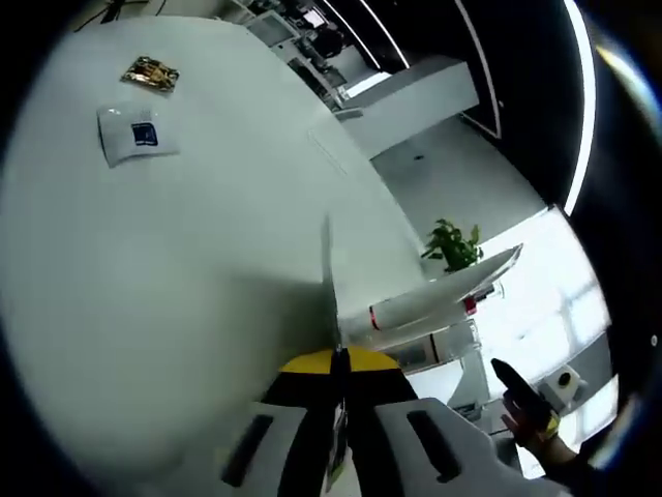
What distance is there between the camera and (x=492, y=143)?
8.537 ft

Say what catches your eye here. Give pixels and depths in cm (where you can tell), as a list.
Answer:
- table (208, 268): 11.7 cm
- gold packet (149, 74)
- potted plant (453, 244): 95.5 cm
- white tube (434, 295): 17.7 cm

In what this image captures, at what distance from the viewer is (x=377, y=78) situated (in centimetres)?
452.1

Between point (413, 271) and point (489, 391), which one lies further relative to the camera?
point (489, 391)

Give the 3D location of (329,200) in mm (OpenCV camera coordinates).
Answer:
(-9, -75, 338)

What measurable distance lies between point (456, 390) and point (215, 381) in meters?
2.58

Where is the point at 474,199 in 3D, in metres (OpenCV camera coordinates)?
(1.913, -0.670, 2.525)

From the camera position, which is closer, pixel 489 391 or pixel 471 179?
pixel 489 391

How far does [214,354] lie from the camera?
0.312ft

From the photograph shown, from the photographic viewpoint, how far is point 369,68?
172.32 inches

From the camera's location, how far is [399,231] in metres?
0.87

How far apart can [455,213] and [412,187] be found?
85.4cm

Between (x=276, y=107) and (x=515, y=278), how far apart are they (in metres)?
2.71

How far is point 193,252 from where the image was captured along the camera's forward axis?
112 millimetres

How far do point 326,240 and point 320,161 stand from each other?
198mm

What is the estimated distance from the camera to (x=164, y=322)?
79 millimetres

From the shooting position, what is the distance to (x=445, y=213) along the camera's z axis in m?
2.71
